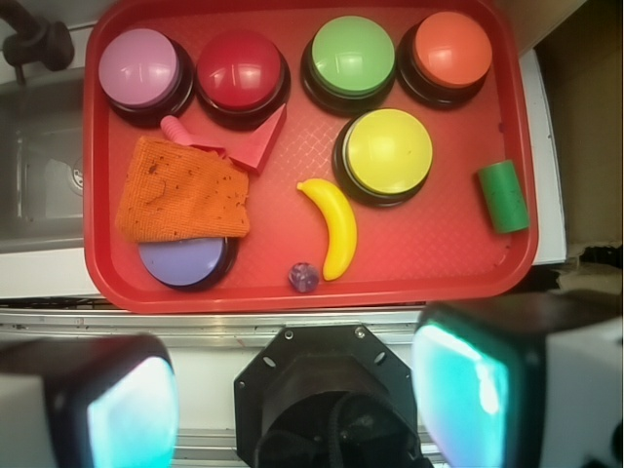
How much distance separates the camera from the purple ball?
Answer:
26.8 centimeters
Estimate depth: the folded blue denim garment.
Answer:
I don't see the folded blue denim garment anywhere in the frame.
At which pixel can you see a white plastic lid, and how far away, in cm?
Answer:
I'd need a view that shows the white plastic lid, and this one doesn't.
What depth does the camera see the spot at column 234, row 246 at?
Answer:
28.0 centimeters
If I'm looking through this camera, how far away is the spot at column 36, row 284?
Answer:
28.5 centimeters
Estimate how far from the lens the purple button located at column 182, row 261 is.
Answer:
25.9 centimeters
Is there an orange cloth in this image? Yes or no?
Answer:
Yes
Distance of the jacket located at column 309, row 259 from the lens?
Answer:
I can't find the jacket in this picture.
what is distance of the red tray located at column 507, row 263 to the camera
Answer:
28.9 centimeters
